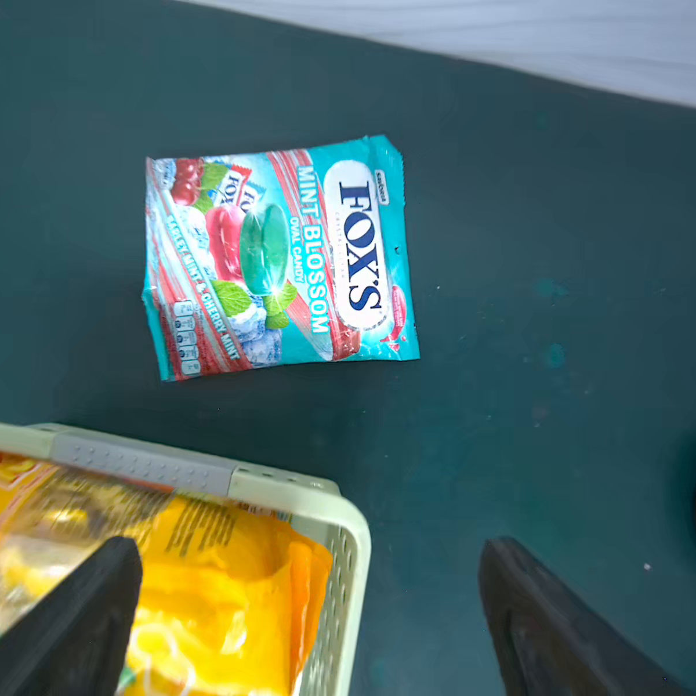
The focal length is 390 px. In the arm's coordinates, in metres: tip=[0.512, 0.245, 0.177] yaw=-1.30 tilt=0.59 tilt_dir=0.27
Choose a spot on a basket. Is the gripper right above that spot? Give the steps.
Basket: at (327, 518)
Spot straight below the gripper: (304, 486)
Error right in the picture ~ 0.010 m
Error up in the picture ~ -0.012 m
Picture right, in the arm's axes = (cos(yaw), sin(yaw)) = (cos(-1.30), sin(-1.30)) = (0.267, -0.964)
Picture up, in the arm's axes = (-sin(yaw), cos(yaw)) = (0.964, 0.267)
Move = error right * picture right + error up * picture up = 0.010 * (0.267, -0.964) + (-0.012) * (0.964, 0.267) = (-0.009, -0.013) m
Target = tip + move = (0.512, 0.245) + (-0.009, -0.013) = (0.503, 0.232) m
Length of the move = sqrt((-0.009)**2 + (-0.013)**2) = 0.016 m
Lined up (within 0.02 m)? 0.016 < 0.02, so yes
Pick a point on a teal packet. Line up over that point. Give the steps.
Teal packet: at (277, 276)
Spot straight below the gripper: (304, 486)
Error right in the picture ~ -0.017 m
Error up in the picture ~ 0.106 m
Picture right, in the arm's axes = (cos(yaw), sin(yaw)) = (cos(-1.30), sin(-1.30)) = (0.267, -0.964)
Picture up, in the arm's axes = (-sin(yaw), cos(yaw)) = (0.964, 0.267)
Move = error right * picture right + error up * picture up = -0.017 * (0.267, -0.964) + 0.106 * (0.964, 0.267) = (0.098, 0.045) m
Target = tip + move = (0.512, 0.245) + (0.098, 0.045) = (0.610, 0.290) m
Length of the move = sqrt(0.098**2 + 0.045**2) = 0.108 m
Lined up before moving (within 0.02 m)? 0.108 >= 0.02, so no
